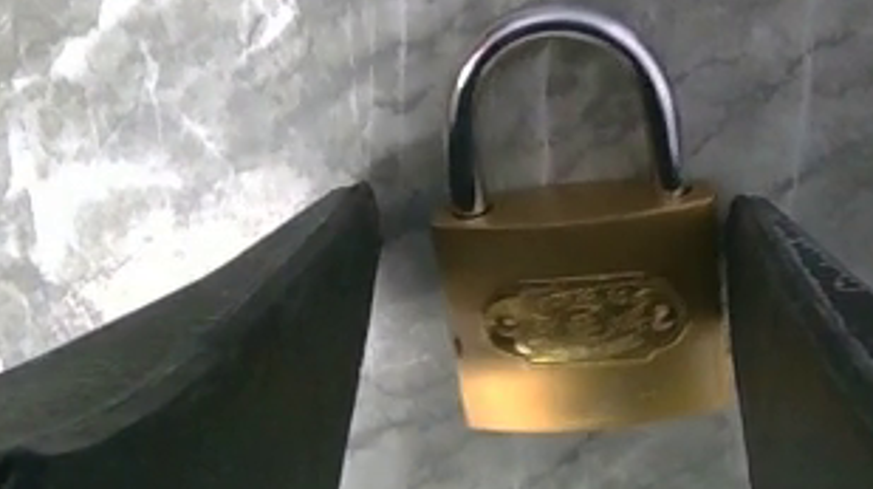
What's the span of the small brass padlock along its longest direction in inches?
2.2
Can you tell whether the small brass padlock is broader than 4 inches?
no
Estimate how far from the lens the steel shackle is. Measure in inches.
5.7
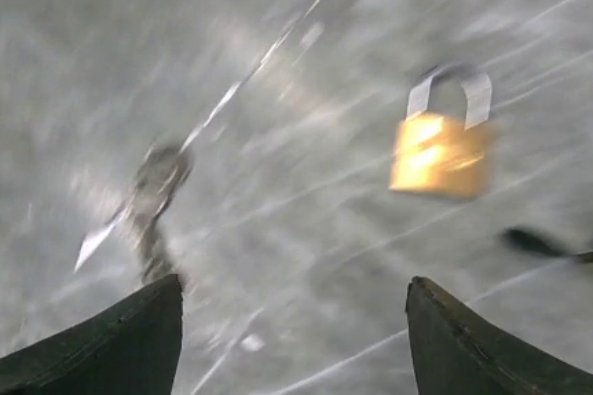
Can you tell whether the brass padlock at pixel (x=442, y=149) is broader than 2 inches?
no
Estimate how far from the lens the brass padlock at pixel (x=442, y=149) is. Measure in inches.
9.1
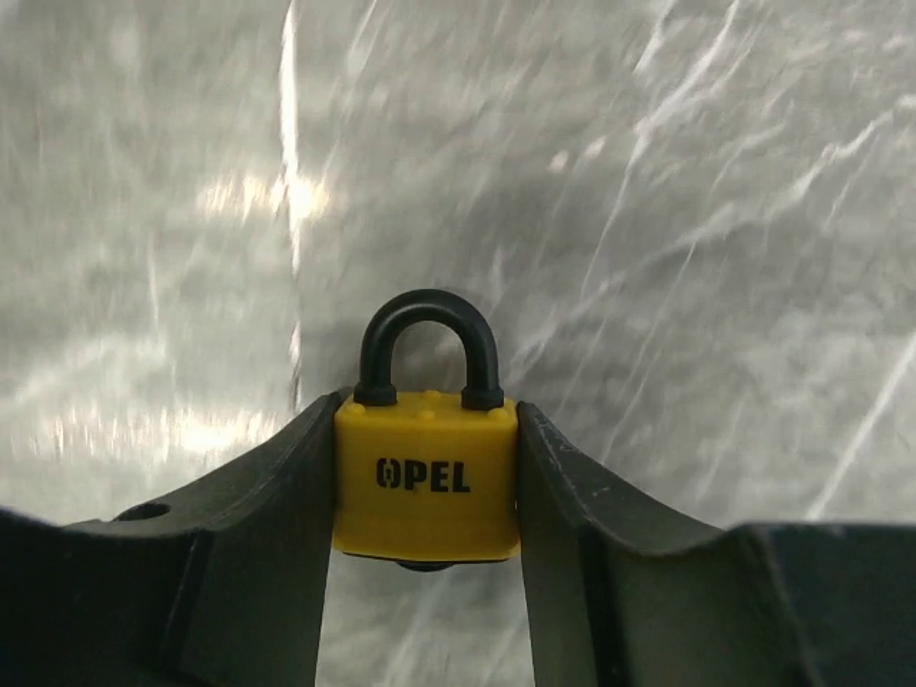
Can you tell whether the padlock is broader than 0.66 inches?
yes
Estimate how far from the lens the padlock is. Measure in inches.
5.0
